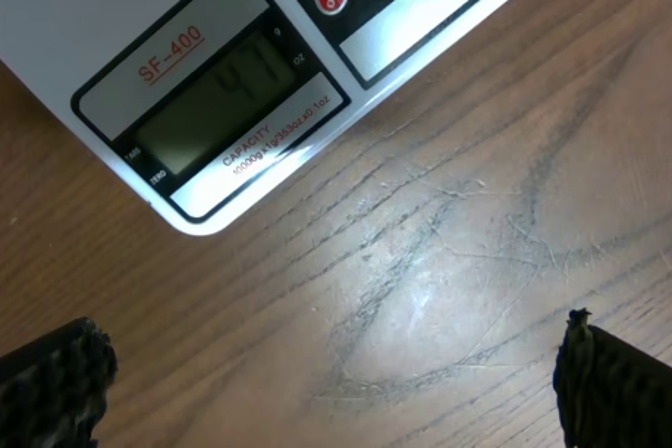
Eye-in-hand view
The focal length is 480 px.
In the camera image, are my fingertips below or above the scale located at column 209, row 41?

below

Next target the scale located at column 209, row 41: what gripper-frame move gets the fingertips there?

left: 38 mm; up: 48 mm; forward: 76 mm

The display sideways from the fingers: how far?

left: 32 mm

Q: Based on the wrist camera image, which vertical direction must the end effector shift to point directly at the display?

up

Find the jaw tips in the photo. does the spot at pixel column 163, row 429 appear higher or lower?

lower

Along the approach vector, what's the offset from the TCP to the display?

about 75 mm

